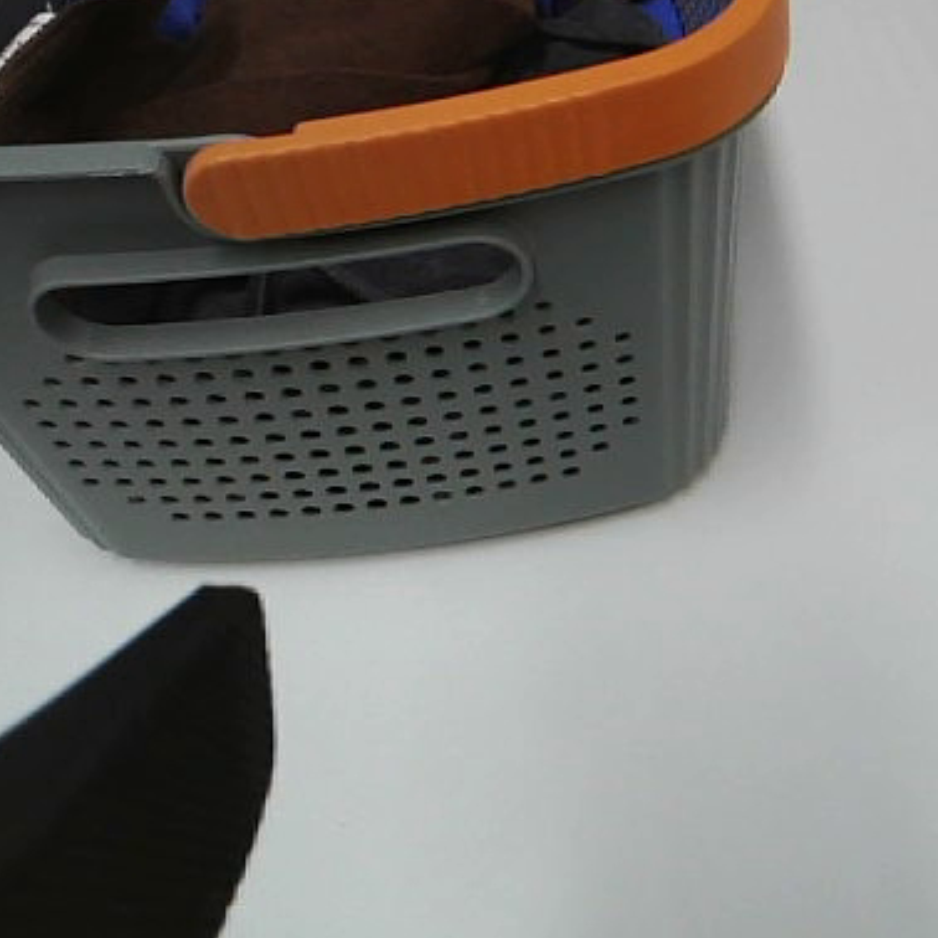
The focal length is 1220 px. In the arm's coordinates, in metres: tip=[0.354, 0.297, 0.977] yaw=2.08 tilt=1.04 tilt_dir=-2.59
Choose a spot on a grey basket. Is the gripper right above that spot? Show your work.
Grey basket: at (388, 437)
Spot straight below the gripper: below the image
Error right in the image: about -0.076 m
Error up in the image: about 0.151 m
Image right, in the arm's axes = (cos(yaw), sin(yaw)) = (cos(2.08), sin(2.08)) = (-0.487, 0.873)
Image up, in the arm's axes = (-sin(yaw), cos(yaw)) = (-0.873, -0.487)
Move = error right * image right + error up * image up = -0.076 * (-0.487, 0.873) + 0.151 * (-0.873, -0.487) = (-0.095, -0.140) m
New position = tip + move = (0.354, 0.297) + (-0.095, -0.140) = (0.259, 0.157) m
Distance to move = sqrt((-0.095)^2 + (-0.140)^2) = 0.169 m
Lined up (within 0.02 m)? 0.169 >= 0.02, so no
